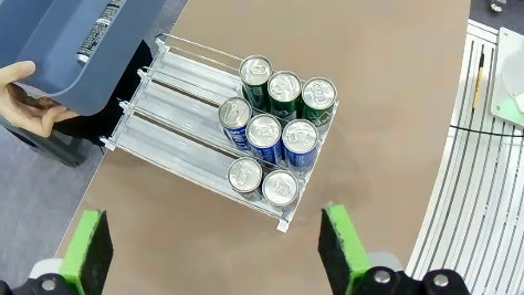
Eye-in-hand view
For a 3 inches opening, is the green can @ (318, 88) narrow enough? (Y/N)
Y
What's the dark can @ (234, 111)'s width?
about 1.6 inches
